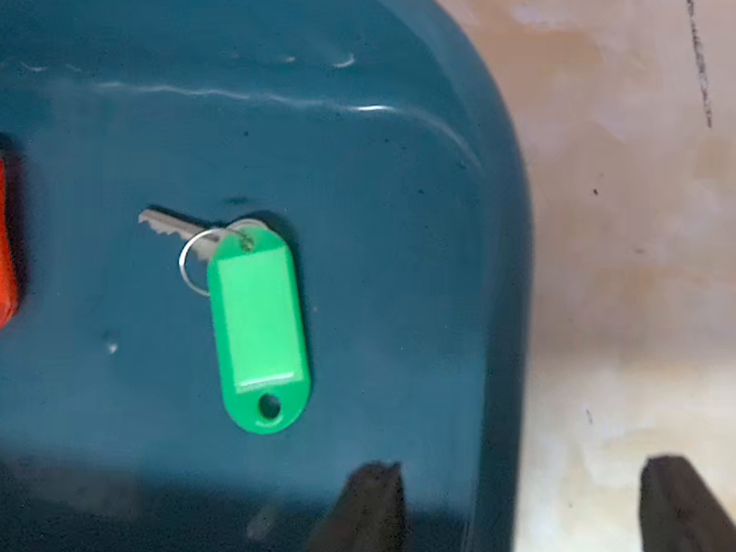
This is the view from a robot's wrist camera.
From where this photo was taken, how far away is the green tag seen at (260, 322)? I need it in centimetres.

17.1 centimetres

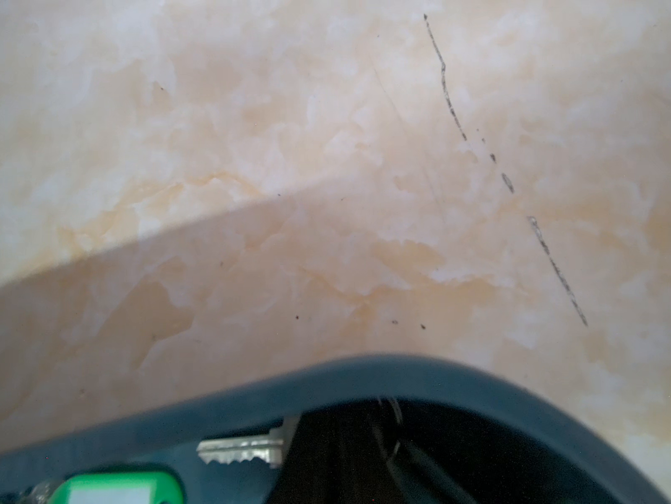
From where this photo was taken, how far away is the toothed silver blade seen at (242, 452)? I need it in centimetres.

10.2 centimetres

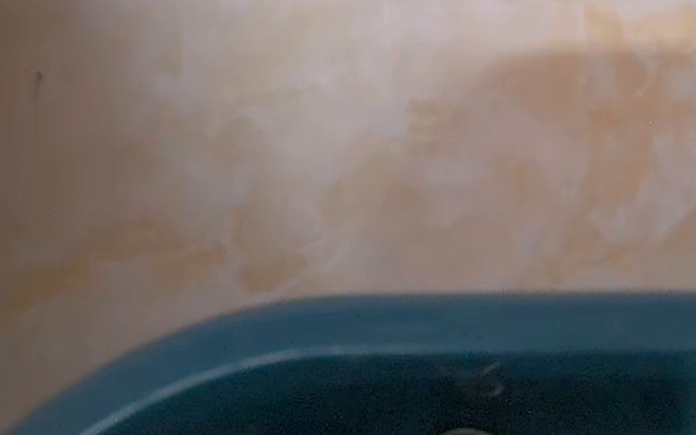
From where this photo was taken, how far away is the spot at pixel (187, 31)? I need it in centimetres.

16.1 centimetres

